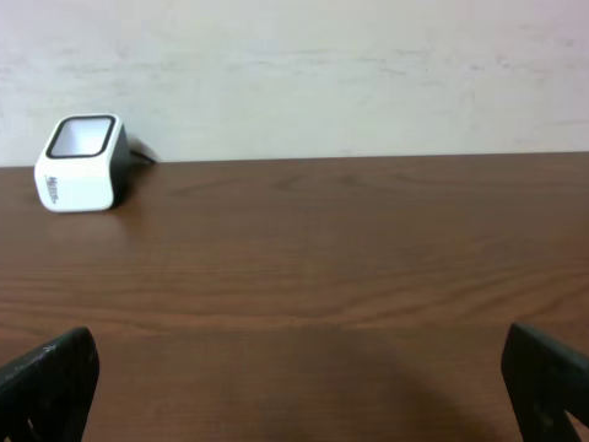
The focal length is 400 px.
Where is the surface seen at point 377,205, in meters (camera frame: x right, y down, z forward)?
(0.100, -0.019, 0.483)

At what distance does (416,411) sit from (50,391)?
23.7 centimetres

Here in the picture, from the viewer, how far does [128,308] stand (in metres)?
0.34

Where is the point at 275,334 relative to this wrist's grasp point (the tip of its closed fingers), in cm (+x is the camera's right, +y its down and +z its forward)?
(-1.5, 5.5, 22.0)

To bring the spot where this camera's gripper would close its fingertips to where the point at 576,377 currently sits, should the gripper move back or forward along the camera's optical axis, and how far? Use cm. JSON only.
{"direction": "back", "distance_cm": 2.3}

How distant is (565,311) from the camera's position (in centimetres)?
32.8

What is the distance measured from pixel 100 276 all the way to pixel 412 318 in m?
0.29

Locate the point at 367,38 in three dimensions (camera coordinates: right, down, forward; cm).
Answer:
(9.7, -24.2, 52.5)

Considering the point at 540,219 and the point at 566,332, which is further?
the point at 540,219

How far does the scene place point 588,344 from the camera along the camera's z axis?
0.30m

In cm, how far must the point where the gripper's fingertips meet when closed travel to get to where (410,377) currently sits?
21.4

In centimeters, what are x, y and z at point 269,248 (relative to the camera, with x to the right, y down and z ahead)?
(-2.6, 2.8, 41.2)

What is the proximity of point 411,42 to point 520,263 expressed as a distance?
32.2cm

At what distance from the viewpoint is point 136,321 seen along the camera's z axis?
1.081ft

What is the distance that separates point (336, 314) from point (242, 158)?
0.34 metres

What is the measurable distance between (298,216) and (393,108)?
0.23m

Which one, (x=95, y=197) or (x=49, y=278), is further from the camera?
(x=95, y=197)

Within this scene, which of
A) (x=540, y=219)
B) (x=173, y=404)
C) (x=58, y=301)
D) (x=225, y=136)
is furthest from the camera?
(x=225, y=136)

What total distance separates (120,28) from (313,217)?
353mm

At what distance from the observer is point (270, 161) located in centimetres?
60.2

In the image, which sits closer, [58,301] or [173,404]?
[173,404]

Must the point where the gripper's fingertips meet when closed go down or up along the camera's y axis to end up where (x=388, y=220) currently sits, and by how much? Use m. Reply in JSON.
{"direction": "up", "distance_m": 0.035}

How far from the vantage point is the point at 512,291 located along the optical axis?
1.145ft

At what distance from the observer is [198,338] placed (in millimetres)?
313

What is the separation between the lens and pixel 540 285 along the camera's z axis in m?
0.36

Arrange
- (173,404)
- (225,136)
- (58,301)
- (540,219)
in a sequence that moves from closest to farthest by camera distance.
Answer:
(173,404) < (58,301) < (540,219) < (225,136)

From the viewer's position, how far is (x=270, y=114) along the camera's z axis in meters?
0.57
